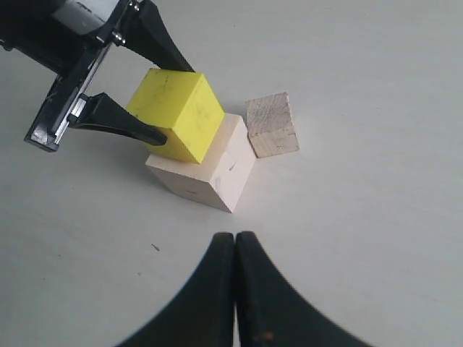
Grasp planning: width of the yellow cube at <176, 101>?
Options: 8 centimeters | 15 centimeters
8 centimeters
